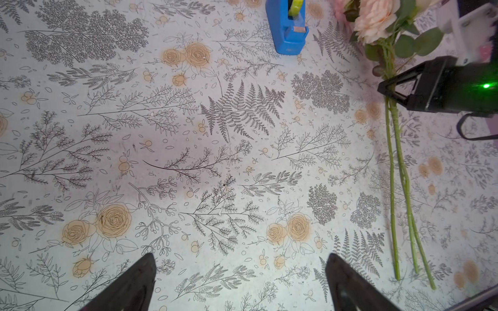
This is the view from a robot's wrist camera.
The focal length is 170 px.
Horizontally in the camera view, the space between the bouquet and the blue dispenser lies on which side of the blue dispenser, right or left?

right

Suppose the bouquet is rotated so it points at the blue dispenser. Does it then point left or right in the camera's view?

left

